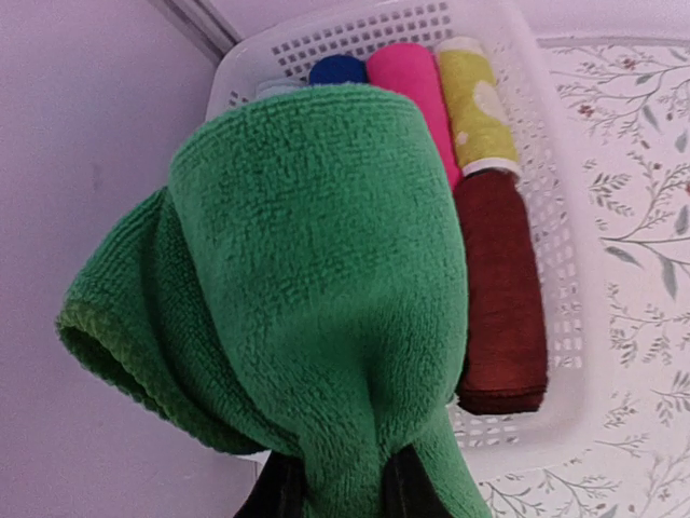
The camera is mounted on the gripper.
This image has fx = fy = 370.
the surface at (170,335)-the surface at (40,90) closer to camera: The surface at (170,335).
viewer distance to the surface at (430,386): 0.072 metres.
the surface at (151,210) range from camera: 0.075 metres.
